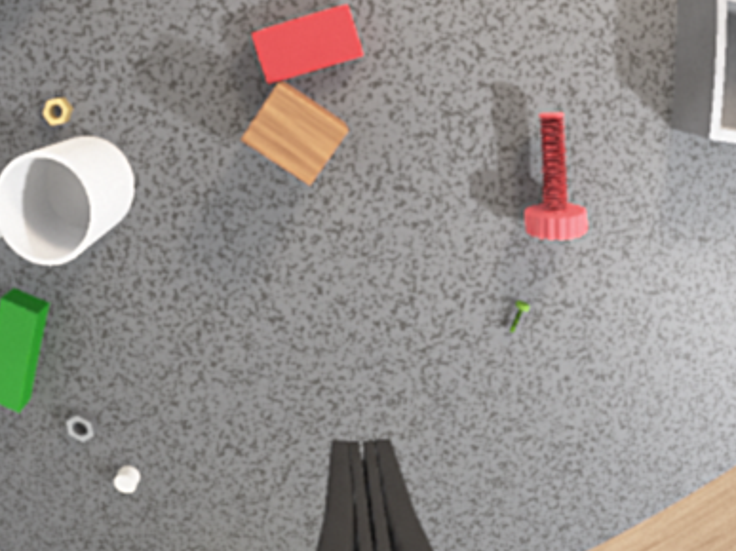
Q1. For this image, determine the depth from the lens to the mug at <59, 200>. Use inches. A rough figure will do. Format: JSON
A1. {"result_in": 17}

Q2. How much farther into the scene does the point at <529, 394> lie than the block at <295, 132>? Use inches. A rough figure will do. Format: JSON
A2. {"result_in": 6}

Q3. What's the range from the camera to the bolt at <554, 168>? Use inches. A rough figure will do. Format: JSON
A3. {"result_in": 17}

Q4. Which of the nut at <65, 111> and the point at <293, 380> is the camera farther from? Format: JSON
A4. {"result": "point at <293, 380>"}

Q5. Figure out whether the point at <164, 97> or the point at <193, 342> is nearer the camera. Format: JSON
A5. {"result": "point at <164, 97>"}

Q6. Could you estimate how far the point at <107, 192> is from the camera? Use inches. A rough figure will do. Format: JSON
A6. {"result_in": 15}

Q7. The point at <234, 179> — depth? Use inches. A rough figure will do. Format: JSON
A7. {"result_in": 18}

